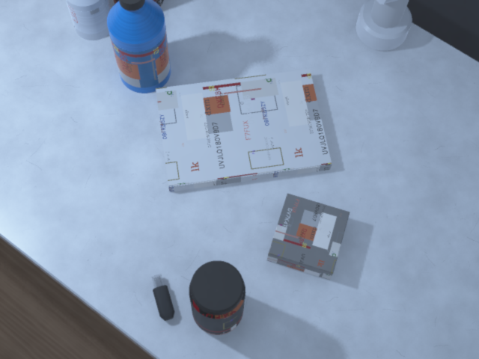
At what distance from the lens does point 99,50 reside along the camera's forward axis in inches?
38.64

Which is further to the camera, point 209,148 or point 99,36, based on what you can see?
point 99,36

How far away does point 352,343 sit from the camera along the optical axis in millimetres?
831

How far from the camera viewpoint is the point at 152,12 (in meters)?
0.84

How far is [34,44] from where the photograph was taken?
3.225 ft

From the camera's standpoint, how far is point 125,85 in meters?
0.96

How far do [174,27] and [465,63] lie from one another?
0.41 metres

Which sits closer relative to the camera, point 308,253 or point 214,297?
point 214,297

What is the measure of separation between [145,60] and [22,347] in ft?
3.43

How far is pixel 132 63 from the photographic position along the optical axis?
89.1 centimetres

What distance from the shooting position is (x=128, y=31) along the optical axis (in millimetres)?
841

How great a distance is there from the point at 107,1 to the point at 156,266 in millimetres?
359

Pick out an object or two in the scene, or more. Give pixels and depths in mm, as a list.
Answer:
- plug [162, 298]: 832 mm
- box [308, 236]: 851 mm

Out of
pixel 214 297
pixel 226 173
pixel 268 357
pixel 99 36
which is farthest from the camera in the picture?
pixel 99 36

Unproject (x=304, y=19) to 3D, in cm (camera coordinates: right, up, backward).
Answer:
(9.2, 22.5, -100.9)

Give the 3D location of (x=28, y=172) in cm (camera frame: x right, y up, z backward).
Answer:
(-26.8, 0.9, -90.8)

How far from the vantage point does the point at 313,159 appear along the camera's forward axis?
90.5 cm

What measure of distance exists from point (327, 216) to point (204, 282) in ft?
0.64
